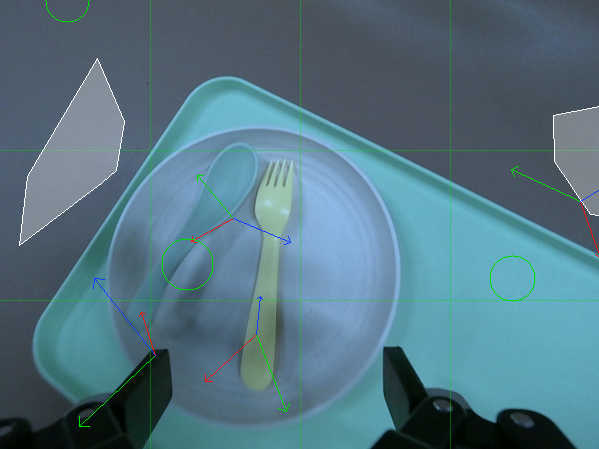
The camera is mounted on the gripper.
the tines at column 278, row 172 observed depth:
26 cm.
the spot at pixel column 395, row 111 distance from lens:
28 cm.
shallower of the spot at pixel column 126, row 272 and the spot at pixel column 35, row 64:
The spot at pixel column 126, row 272.
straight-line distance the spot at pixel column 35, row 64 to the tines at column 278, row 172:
26 cm.
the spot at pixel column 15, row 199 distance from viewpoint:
30 cm.
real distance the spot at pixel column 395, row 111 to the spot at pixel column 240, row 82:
12 cm.
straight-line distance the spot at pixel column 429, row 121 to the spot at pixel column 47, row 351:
33 cm.
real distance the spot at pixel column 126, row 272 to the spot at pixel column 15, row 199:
14 cm.
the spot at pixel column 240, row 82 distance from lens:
28 cm.
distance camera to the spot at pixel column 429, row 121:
27 cm.
